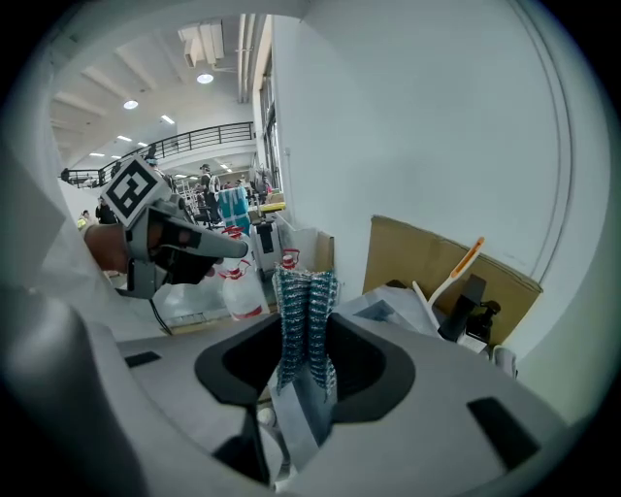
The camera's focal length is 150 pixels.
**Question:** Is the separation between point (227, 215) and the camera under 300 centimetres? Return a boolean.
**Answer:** True

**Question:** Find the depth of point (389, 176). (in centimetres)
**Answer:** 49.3 centimetres.

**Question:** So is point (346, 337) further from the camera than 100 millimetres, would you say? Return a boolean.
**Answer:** False

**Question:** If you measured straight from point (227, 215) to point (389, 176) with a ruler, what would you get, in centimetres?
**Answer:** 218.7 centimetres.

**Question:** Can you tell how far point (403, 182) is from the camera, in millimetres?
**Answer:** 445 millimetres.

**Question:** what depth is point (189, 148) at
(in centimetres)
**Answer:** 398.3 centimetres.

